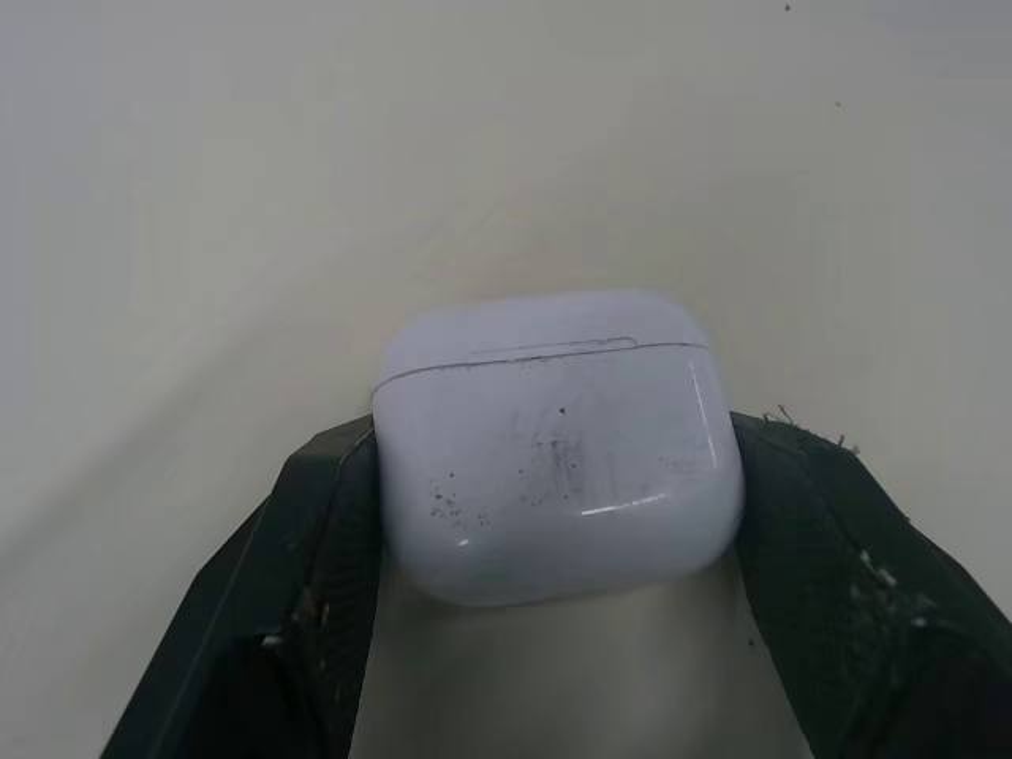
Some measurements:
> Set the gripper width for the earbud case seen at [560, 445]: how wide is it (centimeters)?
4.8 cm.
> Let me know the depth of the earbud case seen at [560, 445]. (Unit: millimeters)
80 mm.
